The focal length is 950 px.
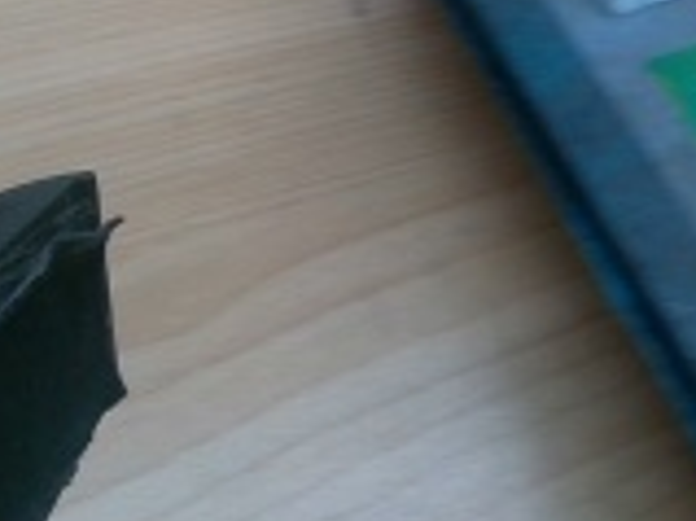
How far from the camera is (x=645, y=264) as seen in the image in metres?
0.123

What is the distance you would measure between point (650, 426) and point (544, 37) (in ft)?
0.219

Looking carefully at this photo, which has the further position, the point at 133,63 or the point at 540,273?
the point at 133,63

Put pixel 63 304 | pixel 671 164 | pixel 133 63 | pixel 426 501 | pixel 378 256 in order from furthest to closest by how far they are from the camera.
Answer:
1. pixel 133 63
2. pixel 378 256
3. pixel 426 501
4. pixel 671 164
5. pixel 63 304

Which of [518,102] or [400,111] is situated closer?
[518,102]

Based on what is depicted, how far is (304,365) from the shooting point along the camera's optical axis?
0.539 ft

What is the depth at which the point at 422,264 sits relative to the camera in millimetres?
173

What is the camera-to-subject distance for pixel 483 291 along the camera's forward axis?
0.170 metres

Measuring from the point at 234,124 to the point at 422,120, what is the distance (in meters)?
0.037

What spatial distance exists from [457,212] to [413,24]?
0.049m

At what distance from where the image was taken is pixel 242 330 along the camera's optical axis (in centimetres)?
16.8

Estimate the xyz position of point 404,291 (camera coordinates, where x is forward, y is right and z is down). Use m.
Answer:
(0.171, 0.010, 0.005)

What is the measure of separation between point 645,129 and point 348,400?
2.59 inches

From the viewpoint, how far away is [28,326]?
8.1cm

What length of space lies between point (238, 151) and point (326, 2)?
43 mm

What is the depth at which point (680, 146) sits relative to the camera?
13.2 cm

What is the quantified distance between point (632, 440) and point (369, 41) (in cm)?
9.7

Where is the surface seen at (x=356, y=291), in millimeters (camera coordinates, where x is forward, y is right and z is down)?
(171, 2, 5)

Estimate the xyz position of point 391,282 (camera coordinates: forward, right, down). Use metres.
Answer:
(0.171, 0.008, 0.004)

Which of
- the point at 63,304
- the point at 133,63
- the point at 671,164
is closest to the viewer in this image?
the point at 63,304

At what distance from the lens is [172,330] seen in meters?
0.168

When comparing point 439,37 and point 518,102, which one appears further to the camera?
point 439,37

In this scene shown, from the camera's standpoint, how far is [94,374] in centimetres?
9.3
